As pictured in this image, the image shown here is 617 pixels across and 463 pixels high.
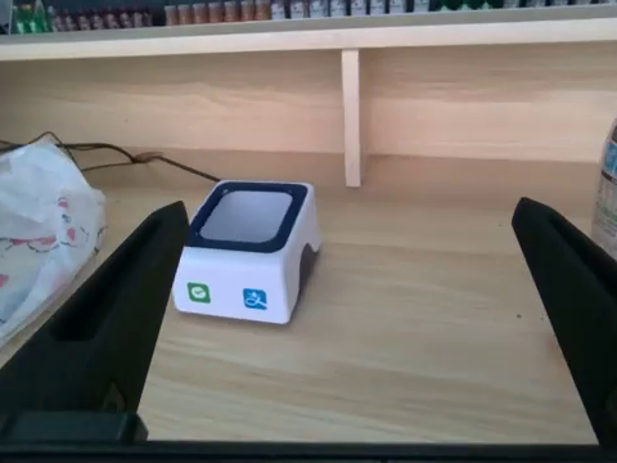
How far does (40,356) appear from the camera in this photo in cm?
7.4

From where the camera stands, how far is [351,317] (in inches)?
13.75

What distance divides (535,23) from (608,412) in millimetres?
384

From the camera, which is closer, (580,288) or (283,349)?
(580,288)

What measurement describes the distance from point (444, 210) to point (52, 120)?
0.668 metres

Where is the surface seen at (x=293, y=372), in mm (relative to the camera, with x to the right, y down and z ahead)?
(-11, 106, 314)

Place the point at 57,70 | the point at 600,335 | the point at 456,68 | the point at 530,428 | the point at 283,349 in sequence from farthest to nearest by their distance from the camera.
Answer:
the point at 57,70 > the point at 456,68 > the point at 283,349 > the point at 530,428 > the point at 600,335

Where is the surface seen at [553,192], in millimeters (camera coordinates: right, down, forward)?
(280, -45, 464)

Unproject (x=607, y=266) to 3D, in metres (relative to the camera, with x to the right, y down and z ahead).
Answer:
(0.069, 0.008, 0.093)

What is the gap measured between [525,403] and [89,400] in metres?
0.285

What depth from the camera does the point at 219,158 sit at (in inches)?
24.80

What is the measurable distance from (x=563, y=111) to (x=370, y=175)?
0.247 m

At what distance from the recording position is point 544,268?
10.7 centimetres

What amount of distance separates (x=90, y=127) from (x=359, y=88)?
496 millimetres

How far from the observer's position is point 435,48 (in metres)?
0.503

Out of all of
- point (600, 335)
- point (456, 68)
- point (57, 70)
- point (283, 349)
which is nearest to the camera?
point (600, 335)

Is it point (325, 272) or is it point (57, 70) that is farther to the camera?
point (57, 70)

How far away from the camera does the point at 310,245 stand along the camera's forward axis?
0.365 m

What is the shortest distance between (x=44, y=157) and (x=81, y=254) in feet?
0.520

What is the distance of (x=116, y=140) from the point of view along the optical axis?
2.301ft

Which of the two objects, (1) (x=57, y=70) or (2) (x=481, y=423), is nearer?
(2) (x=481, y=423)

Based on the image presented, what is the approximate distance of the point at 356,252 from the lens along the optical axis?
16.18 inches

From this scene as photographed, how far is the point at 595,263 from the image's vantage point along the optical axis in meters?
0.096
